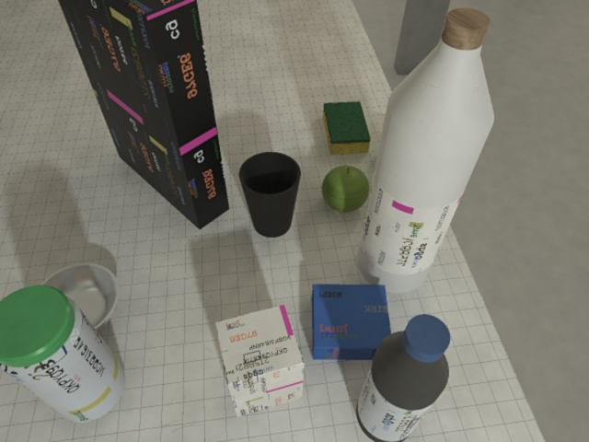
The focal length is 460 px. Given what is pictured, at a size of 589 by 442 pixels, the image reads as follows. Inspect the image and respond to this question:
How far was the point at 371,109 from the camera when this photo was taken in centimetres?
75.9

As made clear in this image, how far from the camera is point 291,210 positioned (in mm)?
563

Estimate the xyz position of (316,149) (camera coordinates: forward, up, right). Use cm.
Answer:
(69.8, 10.7, 3.2)

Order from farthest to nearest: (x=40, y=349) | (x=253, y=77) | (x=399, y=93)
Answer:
(x=253, y=77), (x=399, y=93), (x=40, y=349)

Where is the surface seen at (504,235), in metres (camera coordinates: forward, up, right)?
(1.674, -0.051, 0.758)

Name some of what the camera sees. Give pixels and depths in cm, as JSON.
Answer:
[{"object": "box", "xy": [349, 320], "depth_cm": 48.9}, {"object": "cup", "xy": [271, 180], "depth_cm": 58.8}, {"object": "sponge", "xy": [346, 128], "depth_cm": 68.6}, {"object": "jar", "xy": [58, 354], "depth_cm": 35.5}]

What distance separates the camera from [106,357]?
0.423 meters

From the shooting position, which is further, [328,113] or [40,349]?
[328,113]

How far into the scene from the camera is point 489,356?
49.8 centimetres

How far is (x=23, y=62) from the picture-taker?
2.738ft

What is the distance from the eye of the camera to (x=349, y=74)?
820 millimetres

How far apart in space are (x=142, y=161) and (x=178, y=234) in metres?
0.110

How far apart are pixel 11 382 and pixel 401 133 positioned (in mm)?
456

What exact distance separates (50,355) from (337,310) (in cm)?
27.2

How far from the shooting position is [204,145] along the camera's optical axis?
0.516 meters

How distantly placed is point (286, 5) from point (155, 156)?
576 mm

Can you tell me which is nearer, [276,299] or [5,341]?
[5,341]

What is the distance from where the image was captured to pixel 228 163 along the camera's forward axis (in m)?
0.678
